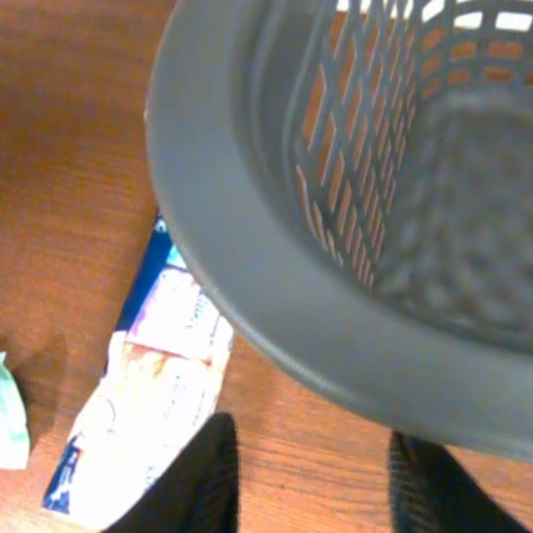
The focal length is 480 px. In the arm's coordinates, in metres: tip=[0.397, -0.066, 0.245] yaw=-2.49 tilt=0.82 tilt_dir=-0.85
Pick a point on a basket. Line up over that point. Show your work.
Basket: pixel (478, 182)
Going straight down, the gripper lands at: (355, 447)
Error right in the picture ≈ 0.095 m
Error up in the picture ≈ 0.185 m
Picture right, in the arm's axes = (cos(yaw), sin(yaw)) = (cos(-2.49), sin(-2.49)) = (-0.795, -0.606)
Picture up, in the arm's axes = (-sin(yaw), cos(yaw)) = (0.606, -0.795)
Move = error right × picture right + error up × picture up = 0.095 × (-0.795, -0.606) + 0.185 × (0.606, -0.795) = (0.037, -0.205) m
Target = tip + move = (0.397, -0.066) + (0.037, -0.205) = (0.434, -0.271) m
Length of the move = √(0.037² + (-0.205)²) = 0.208 m
Lined up to begin with (within 0.02 m)? 0.208 ≥ 0.02, so no
